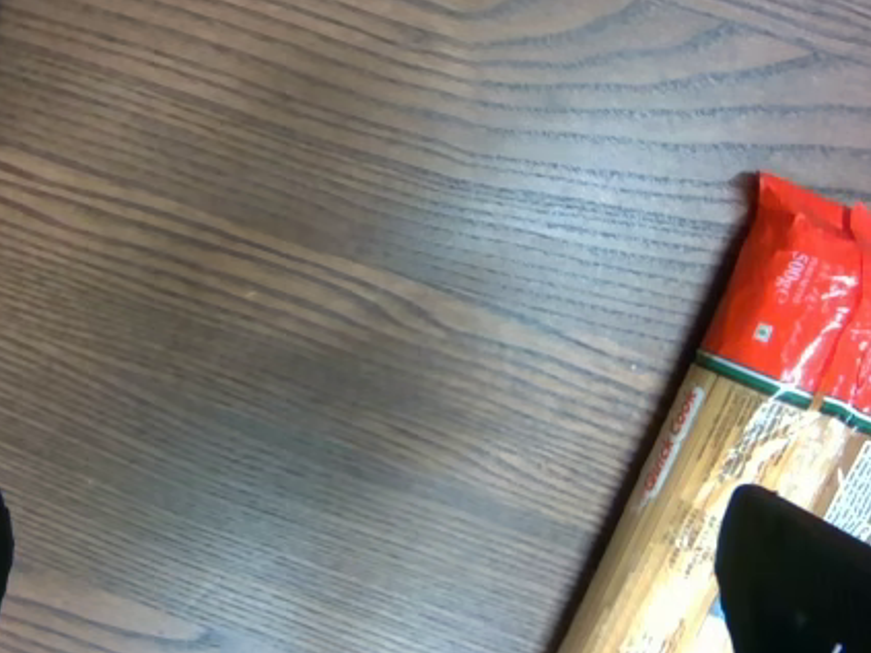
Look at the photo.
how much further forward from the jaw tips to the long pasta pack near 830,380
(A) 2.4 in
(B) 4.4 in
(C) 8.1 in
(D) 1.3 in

B

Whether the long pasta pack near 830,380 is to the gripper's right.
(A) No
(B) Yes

B

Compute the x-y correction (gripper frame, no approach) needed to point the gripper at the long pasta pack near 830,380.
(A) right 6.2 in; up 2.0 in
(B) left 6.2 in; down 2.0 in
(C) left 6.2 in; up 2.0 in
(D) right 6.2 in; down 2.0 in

D

